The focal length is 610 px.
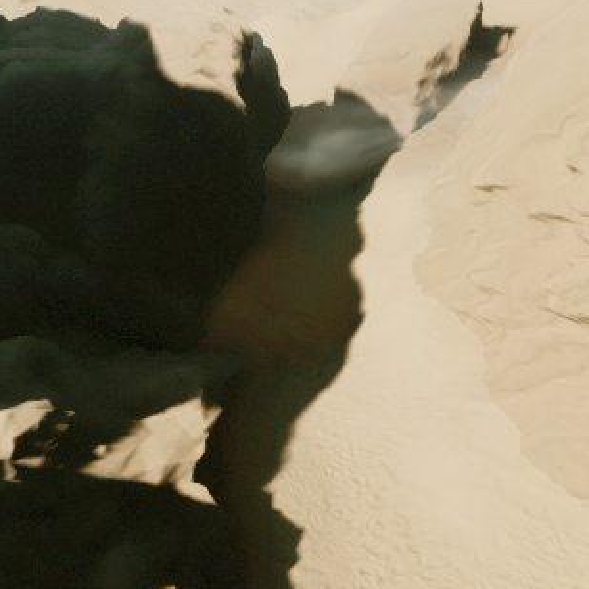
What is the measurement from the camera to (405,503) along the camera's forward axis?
1847 cm

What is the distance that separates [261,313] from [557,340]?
14243 millimetres

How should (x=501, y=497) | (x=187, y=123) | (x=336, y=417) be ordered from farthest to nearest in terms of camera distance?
(x=187, y=123) > (x=336, y=417) > (x=501, y=497)

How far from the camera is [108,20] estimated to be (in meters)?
66.6

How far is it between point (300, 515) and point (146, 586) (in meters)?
5.97

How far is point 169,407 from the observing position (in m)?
20.1

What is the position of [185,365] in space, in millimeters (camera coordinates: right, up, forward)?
(-3979, -2680, 22105)

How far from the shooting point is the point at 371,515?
1853 centimetres

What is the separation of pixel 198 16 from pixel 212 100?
20.7 ft

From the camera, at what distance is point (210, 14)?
110ft

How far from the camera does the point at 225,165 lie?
2973 centimetres

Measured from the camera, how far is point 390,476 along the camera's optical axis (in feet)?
64.0

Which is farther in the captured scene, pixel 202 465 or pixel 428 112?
pixel 428 112

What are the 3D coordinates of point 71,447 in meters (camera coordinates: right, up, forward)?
(-6.48, -4.53, 17.43)

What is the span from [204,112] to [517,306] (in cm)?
1774

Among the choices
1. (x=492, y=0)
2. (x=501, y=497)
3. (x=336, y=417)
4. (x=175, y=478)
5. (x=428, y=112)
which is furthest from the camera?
(x=492, y=0)

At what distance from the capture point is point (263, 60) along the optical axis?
3559cm

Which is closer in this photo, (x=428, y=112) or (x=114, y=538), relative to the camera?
(x=114, y=538)

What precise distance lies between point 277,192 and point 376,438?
19.7 meters

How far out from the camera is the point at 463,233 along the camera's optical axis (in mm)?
21360

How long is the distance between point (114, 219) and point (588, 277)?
20.2 m

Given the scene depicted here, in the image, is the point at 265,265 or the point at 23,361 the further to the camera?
the point at 265,265

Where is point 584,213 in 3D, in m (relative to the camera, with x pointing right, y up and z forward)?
(6.88, 1.82, 14.94)
